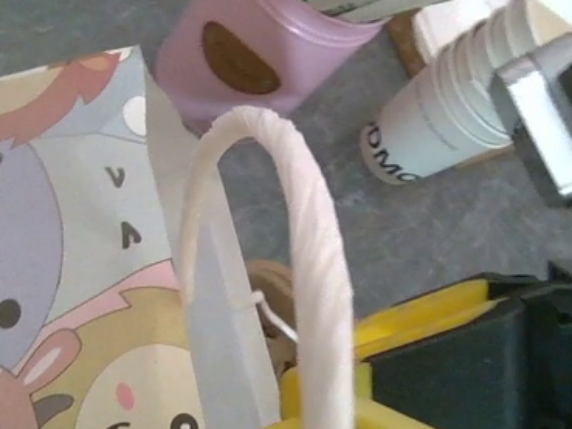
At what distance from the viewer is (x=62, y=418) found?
0.121m

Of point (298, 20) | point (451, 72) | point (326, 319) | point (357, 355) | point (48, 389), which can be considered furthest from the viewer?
point (451, 72)

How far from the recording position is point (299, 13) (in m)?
0.325

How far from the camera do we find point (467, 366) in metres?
0.133

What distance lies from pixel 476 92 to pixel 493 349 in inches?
11.74

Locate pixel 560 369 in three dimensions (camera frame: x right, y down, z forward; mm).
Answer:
(62, 35, 134)

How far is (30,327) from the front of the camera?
12.7 centimetres

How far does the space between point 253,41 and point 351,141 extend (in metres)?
0.185

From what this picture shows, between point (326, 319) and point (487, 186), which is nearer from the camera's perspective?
point (326, 319)

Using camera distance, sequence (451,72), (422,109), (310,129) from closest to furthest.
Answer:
1. (451,72)
2. (422,109)
3. (310,129)

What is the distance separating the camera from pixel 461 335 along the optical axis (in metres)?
0.134

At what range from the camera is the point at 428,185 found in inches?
21.47

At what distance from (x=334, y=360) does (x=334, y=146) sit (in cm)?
45.1

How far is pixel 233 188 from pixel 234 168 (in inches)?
0.63

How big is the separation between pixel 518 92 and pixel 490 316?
5.8 cm

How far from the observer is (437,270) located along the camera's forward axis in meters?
0.516

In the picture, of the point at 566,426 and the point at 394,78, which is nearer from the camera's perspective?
the point at 566,426

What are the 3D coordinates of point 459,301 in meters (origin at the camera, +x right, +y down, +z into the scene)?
(0.052, 0.026, 0.181)

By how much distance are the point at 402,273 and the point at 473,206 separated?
0.121 meters

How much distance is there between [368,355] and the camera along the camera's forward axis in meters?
0.146

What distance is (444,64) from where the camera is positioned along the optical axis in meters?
0.418

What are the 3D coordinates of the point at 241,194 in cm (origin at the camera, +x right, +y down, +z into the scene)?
(-3.2, -1.5, 44.6)
